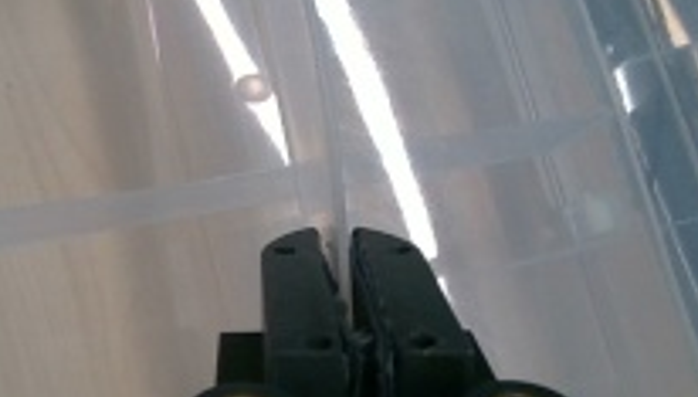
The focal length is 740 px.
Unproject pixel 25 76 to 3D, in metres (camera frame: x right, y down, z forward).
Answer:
(-0.128, -0.048, 0.282)

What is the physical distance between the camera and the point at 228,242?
0.29 m

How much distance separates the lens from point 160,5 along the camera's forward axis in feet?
1.03

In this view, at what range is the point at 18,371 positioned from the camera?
0.830ft

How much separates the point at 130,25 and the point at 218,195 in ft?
0.27

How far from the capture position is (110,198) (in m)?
0.28

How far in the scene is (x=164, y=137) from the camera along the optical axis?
295mm

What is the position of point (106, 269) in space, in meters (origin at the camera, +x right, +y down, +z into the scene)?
(-0.092, 0.027, 0.270)

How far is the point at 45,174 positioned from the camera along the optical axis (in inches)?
10.73

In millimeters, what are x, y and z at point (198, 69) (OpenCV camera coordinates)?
(-64, -54, 311)

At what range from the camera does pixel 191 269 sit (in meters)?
0.28

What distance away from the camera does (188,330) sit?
0.27 metres

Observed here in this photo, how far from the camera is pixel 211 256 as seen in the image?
0.29 meters
